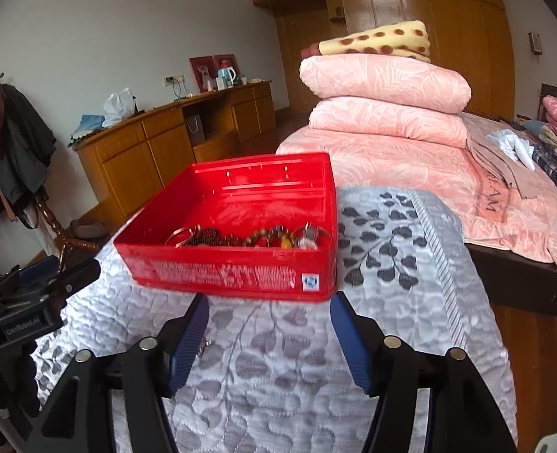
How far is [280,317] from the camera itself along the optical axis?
21.3 centimetres

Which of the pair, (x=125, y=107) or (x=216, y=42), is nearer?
(x=125, y=107)

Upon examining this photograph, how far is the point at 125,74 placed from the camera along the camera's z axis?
145.7 cm

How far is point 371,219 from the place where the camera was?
31.4 centimetres

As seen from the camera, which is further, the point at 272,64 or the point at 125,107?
the point at 272,64

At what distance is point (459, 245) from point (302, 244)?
8.19 inches

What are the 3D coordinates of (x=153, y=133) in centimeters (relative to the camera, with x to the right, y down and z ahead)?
(-89.1, -67.6, 146.2)

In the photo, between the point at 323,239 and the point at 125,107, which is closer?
the point at 323,239

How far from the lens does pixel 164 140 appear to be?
1564 mm

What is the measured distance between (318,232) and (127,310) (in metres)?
0.253

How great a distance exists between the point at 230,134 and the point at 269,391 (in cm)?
225.2

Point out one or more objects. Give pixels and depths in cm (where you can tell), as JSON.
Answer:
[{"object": "spotted yellow blanket", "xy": [379, 42], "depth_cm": 62.6}, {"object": "bed", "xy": [405, 171], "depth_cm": 61.3}, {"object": "coat stand", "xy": [4, 143]}]

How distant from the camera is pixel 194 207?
0.407 metres

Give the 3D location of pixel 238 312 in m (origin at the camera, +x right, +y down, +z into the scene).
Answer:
(-0.039, 0.084, 0.223)

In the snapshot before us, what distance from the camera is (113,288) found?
0.874ft

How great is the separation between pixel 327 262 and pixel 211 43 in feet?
10.084

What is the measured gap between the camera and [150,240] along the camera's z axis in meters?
0.300

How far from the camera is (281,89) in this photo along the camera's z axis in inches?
142.33
